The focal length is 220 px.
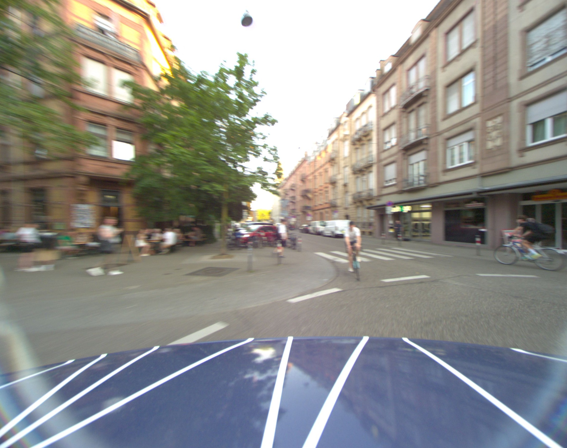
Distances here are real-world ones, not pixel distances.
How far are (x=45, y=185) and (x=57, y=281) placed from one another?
403 inches

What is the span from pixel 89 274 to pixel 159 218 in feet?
22.0

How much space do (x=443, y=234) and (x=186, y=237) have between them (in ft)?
56.3

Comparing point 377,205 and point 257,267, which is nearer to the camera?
point 257,267

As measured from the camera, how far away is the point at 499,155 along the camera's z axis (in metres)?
11.3

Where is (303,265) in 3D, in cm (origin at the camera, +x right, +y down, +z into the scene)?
(84, 172, 908)

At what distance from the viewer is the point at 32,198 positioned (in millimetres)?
14335

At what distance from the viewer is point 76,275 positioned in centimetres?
774

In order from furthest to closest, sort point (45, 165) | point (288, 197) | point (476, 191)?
point (288, 197) → point (45, 165) → point (476, 191)

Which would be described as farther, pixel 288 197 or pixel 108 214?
pixel 288 197

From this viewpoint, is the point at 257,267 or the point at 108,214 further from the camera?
the point at 108,214

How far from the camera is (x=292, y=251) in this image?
14.3 m

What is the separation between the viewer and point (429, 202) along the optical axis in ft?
49.4

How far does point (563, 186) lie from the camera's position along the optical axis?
822 centimetres

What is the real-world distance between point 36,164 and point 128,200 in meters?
4.97

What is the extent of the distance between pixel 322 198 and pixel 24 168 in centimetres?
3510

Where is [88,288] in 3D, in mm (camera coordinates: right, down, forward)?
(-5281, 1756, 6271)

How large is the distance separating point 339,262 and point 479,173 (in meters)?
10.3

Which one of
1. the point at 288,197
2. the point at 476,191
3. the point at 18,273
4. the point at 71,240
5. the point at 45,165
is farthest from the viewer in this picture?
the point at 288,197

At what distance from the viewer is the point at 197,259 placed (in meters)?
10.5

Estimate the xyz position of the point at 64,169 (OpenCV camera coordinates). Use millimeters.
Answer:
(-12373, -3082, 13136)

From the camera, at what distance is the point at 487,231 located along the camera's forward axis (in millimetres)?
11946

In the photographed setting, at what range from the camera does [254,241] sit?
47.9ft
